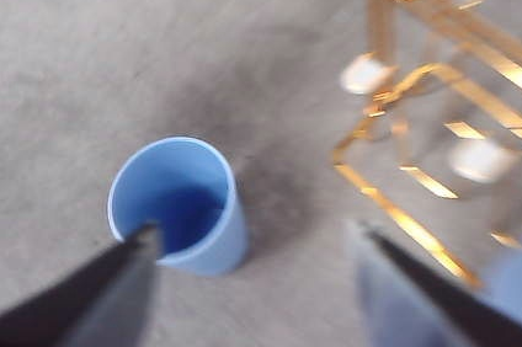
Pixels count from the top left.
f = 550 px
The straight-line distance between the gripper tips and the blue cup is 28.6 centimeters.
